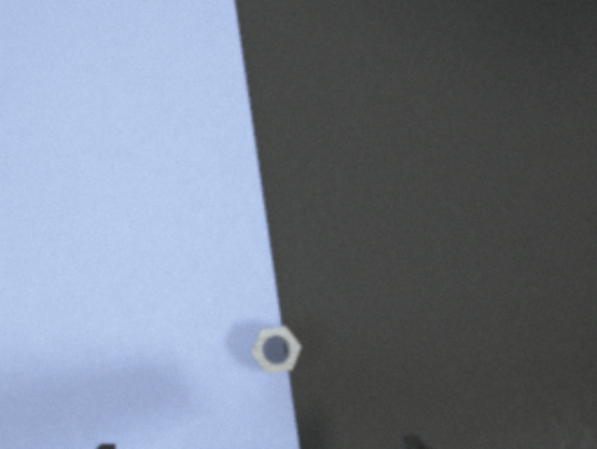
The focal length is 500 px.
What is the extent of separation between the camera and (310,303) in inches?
6.28

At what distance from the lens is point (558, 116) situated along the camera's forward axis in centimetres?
19.5

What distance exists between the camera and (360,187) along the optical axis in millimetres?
174

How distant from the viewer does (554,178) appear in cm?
18.7

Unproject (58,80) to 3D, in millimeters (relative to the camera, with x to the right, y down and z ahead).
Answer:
(-81, -48, 165)

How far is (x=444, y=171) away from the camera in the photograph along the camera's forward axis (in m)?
0.181

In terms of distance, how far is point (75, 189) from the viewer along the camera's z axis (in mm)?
155

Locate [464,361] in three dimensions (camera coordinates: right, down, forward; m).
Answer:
(0.052, 0.044, 0.163)

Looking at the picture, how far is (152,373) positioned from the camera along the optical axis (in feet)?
0.471

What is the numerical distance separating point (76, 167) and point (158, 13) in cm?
6.3

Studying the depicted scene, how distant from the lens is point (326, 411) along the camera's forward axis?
0.151 m

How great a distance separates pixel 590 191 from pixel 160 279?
0.498ft
